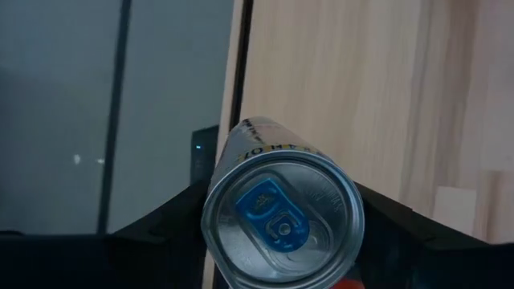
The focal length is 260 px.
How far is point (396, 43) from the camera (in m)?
0.291
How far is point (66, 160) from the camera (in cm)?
153.2
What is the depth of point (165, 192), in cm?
133.9
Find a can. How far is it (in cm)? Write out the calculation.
Pixel: (283, 215)
Opposite edges: (206, 203), (361, 203)
Apparent span = 361 - 206 = 155 px
Actual span ≈ 4.8 cm
Depth = focal length · actual span / apparent span = 260 · 4.8 / 155 = 8.1 cm
